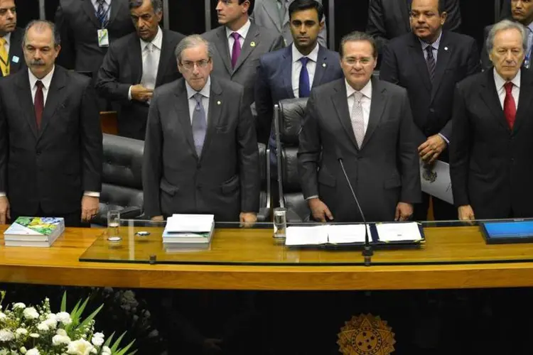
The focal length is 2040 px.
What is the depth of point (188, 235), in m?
8.25
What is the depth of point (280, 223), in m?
8.39
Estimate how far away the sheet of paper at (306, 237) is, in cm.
825.0
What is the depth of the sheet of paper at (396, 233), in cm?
823.4
